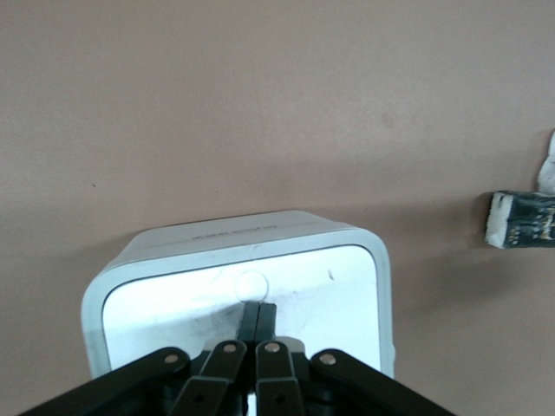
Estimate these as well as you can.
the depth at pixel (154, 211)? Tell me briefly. It's roughly 25.5 cm from the lens.
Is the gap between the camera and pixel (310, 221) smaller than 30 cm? Yep.
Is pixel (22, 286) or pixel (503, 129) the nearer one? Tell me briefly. Looks like pixel (22, 286).
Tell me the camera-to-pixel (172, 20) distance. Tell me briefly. 24.1 cm from the camera.
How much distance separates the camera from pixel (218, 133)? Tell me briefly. I'd say 26.0 cm.
